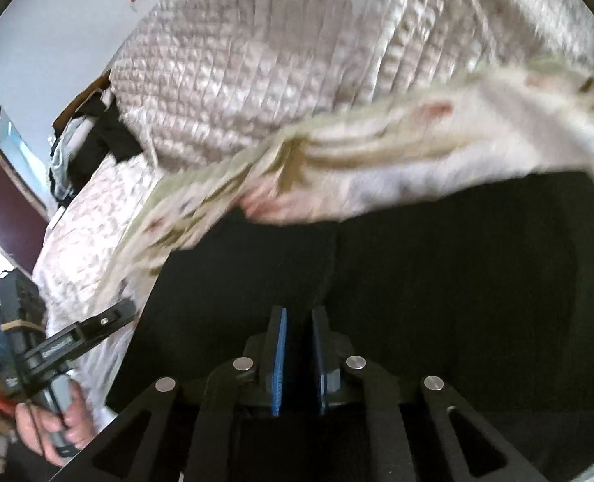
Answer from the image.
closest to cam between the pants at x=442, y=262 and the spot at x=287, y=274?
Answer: pants at x=442, y=262
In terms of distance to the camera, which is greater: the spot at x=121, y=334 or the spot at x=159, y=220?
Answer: spot at x=159, y=220
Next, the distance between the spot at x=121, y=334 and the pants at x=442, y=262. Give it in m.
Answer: 0.351
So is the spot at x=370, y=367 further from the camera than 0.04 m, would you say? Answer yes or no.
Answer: Yes.
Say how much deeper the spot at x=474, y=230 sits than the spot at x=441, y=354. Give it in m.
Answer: 0.027
